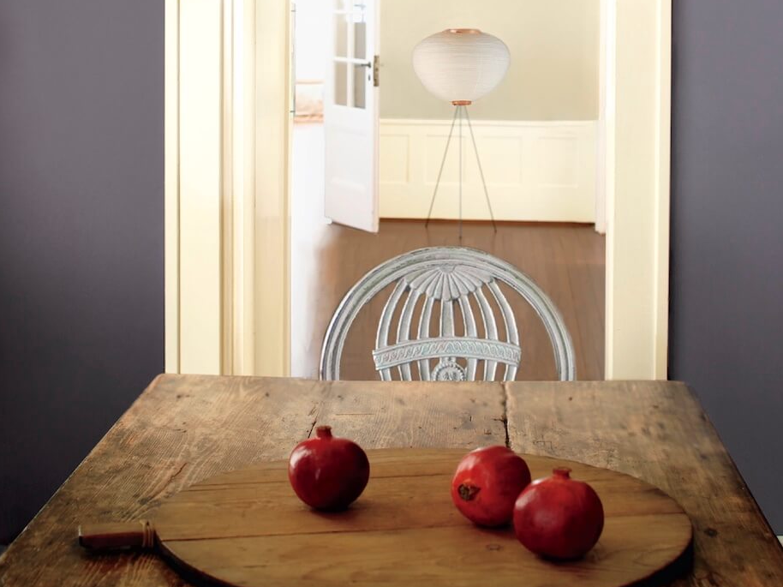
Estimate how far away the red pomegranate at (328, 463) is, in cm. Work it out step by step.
Edge pixels: (300, 501), (358, 444)
True size ~ 9.6 cm
Size in the image = sqrt((358 - 300)**2 + (501 - 444)**2) = 81 px
Focal length ~ 1100 px
Depth = focal length * true size / size in the image = 1100 * 9.6 / 81 = 130.4 cm
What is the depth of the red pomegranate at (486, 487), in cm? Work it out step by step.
Edge pixels: (507, 447), (470, 521)
True size ~ 9.5 cm
Size in the image = sqrt((507 - 470)**2 + (521 - 447)**2) = 83 px
Depth = focal length * true size / size in the image = 1100 * 9.5 / 83 = 125.9 cm
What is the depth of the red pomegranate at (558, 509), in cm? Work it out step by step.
Edge pixels: (558, 467), (558, 561)
True size ~ 10.1 cm
Size in the image = 561 - 467 = 94 px
Depth = focal length * true size / size in the image = 1100 * 10.1 / 94 = 118.2 cm
